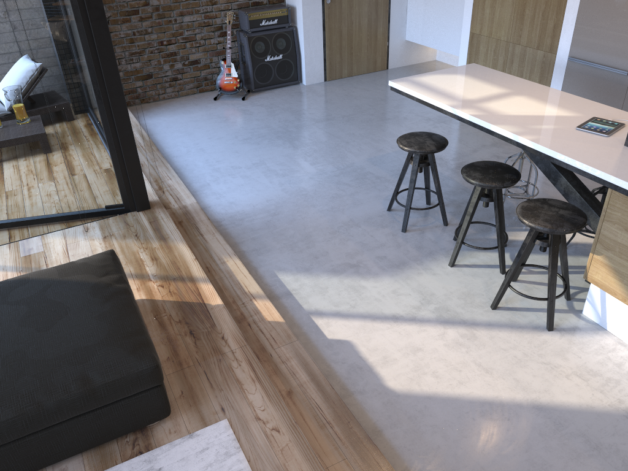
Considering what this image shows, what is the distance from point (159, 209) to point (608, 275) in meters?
2.94

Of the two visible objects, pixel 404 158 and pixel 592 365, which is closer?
pixel 592 365

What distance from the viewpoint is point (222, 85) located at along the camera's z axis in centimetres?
662

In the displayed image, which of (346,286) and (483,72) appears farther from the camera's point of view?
(483,72)

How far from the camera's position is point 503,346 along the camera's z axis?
9.70 feet

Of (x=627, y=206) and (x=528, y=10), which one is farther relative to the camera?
(x=528, y=10)

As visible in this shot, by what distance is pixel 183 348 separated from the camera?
2.75 metres

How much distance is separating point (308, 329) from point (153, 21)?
4.74 metres

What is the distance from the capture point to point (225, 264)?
11.6 feet

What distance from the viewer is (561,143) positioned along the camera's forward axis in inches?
117

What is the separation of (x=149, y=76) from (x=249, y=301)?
438 centimetres

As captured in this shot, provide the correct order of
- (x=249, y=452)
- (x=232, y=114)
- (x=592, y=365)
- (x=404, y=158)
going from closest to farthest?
(x=249, y=452)
(x=592, y=365)
(x=404, y=158)
(x=232, y=114)

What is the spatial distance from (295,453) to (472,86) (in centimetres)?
284

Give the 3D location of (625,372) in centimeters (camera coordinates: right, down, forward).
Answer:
(159, 66, 277)

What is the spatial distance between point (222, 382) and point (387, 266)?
1.50 meters

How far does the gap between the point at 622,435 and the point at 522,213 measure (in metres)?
1.15

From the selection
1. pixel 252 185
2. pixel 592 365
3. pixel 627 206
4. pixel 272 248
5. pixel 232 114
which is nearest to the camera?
pixel 627 206

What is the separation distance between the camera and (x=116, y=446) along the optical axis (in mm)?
2277

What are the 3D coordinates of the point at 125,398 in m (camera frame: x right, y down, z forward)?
(-0.77, 0.63, 2.21)

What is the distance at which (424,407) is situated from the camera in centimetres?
263

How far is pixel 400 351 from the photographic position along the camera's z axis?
2.96 m

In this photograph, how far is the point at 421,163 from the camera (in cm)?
382

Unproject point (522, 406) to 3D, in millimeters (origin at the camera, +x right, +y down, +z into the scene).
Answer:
(1004, 781, 2615)
